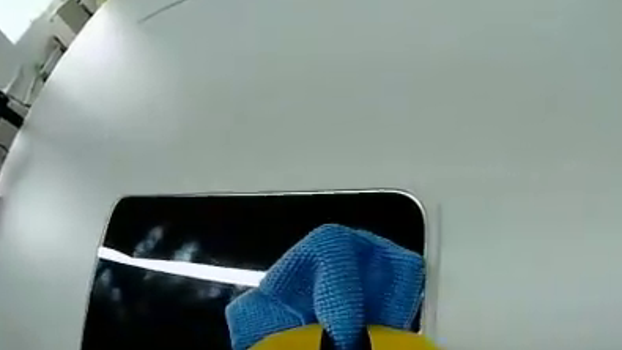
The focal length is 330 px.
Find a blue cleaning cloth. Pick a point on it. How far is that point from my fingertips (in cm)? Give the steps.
Where the fingertips would meet: at (355, 312), depth: about 12.8 cm
Blue cleaning cloth: at (345, 279), depth: about 10.2 cm
Forward = object depth - fingertip depth = 10.2 - 12.8 = -2.6 cm
Right of the fingertips: about -0.6 cm
Down from the fingertips: about -2.3 cm
Total distance = sqrt(forward^2 + right^2 + down^2) = sqrt((-2.6)^2 + (-0.6)^2 + (-2.3)^2) = 3.5 cm
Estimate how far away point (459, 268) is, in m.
0.13
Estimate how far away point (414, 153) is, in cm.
16.4
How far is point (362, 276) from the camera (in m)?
0.11
